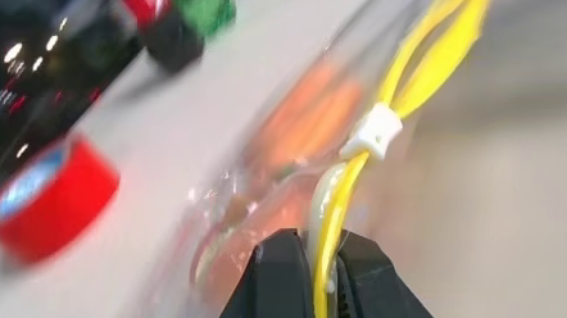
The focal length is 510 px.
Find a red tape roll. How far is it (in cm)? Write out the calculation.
Pixel: (57, 196)
Edges: (3, 248), (98, 153)
Size in the image = √((98 − 3)² + (248 − 153)²) = 134 px
Real size ≈ 10.0 cm
Distance from the camera = focal length × real size / size in the image = 510 × 10.0 / 134 = 38.1 cm
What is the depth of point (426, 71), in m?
0.102
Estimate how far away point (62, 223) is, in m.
0.370
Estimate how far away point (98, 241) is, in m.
0.349
